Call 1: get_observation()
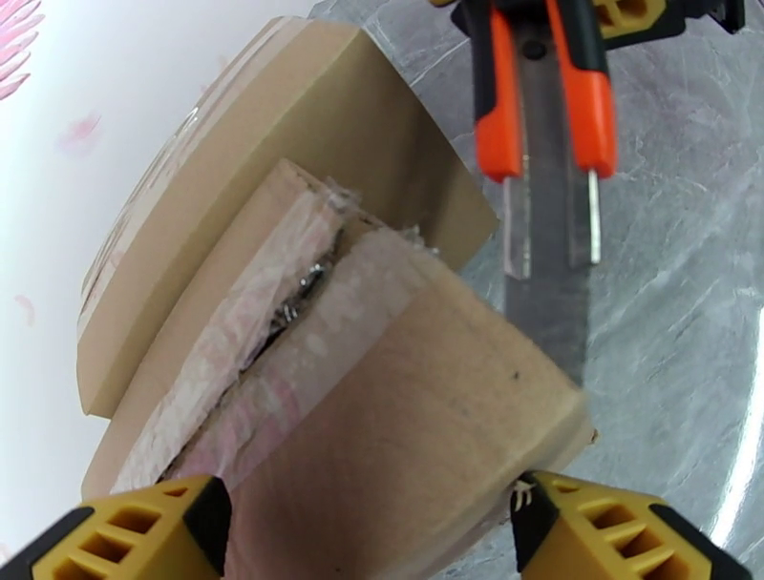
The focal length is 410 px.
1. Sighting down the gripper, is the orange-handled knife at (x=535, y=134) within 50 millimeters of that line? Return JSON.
{"value": false}
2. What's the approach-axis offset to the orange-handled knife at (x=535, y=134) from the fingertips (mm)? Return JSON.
{"value_mm": 21}
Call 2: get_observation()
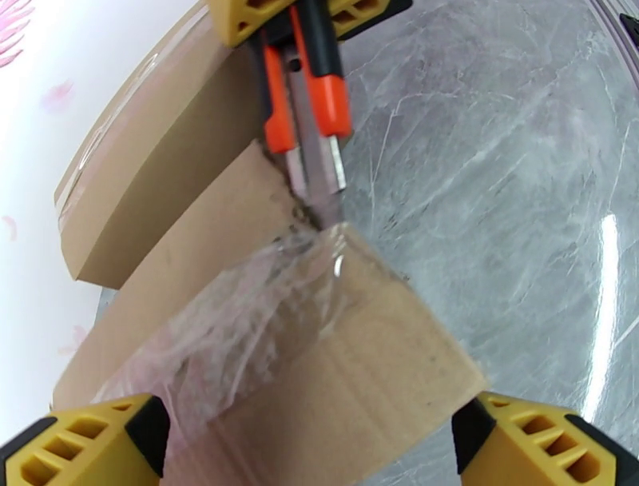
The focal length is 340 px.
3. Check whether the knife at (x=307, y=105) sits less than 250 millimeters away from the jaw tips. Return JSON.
{"value": true}
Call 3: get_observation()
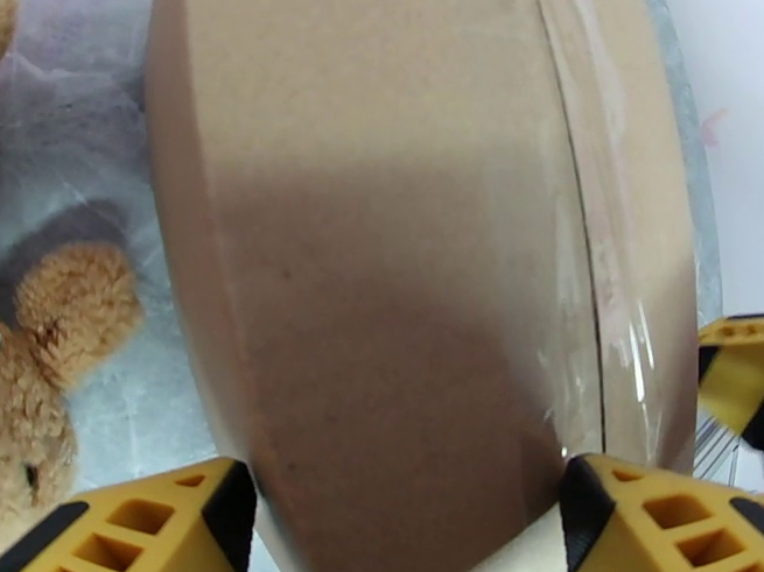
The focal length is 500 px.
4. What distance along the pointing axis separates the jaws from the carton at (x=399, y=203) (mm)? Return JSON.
{"value_mm": 11}
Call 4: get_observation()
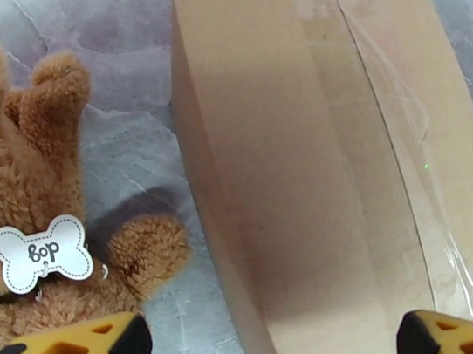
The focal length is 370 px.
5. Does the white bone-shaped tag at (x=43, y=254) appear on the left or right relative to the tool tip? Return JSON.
{"value": "left"}
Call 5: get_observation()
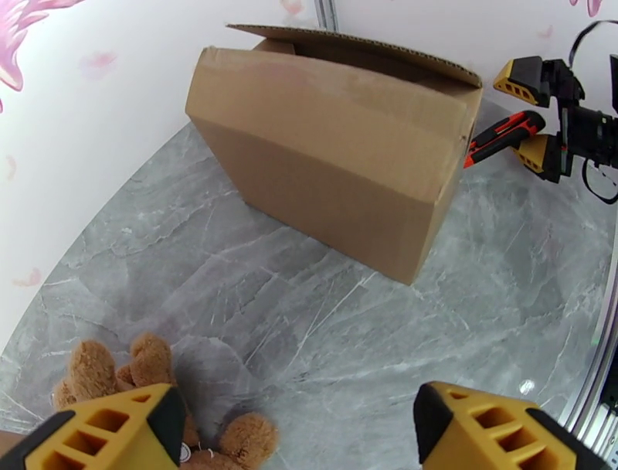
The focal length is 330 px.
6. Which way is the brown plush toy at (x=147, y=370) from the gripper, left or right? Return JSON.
{"value": "left"}
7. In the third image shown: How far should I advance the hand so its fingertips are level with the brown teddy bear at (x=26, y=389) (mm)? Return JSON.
{"value_mm": 27}
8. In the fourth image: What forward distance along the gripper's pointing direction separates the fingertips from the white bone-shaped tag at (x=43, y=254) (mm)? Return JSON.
{"value_mm": 52}
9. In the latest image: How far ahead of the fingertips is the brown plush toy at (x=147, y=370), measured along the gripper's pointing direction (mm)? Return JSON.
{"value_mm": 129}
